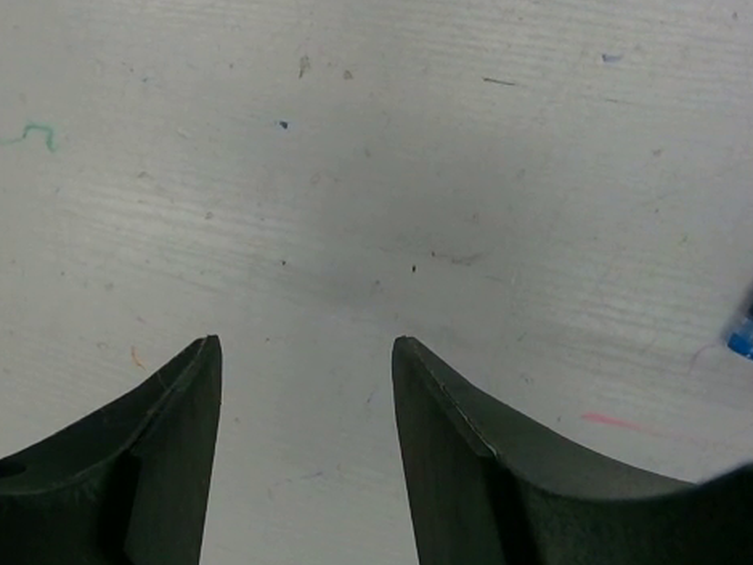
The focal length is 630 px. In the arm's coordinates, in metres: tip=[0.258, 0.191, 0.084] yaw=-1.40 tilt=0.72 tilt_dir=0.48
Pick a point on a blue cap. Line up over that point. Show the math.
Blue cap: at (750, 341)
Spot straight below the gripper: (363, 259)
Error right in the image ~ 0.121 m
Error up in the image ~ -0.019 m
Image right, in the arm's axes = (cos(yaw), sin(yaw)) = (cos(-1.40), sin(-1.40)) = (0.170, -0.985)
Image up, in the arm's axes = (-sin(yaw), cos(yaw)) = (0.985, 0.170)
Move = error right * image right + error up * image up = 0.121 * (0.170, -0.985) + (-0.019) * (0.985, 0.170) = (0.002, -0.122) m
Target = tip + move = (0.258, 0.191) + (0.002, -0.122) = (0.260, 0.069) m
Distance to move = sqrt(0.002**2 + (-0.122)**2) = 0.122 m
Lined up to begin with (within 0.02 m)? 0.122 >= 0.02, so no
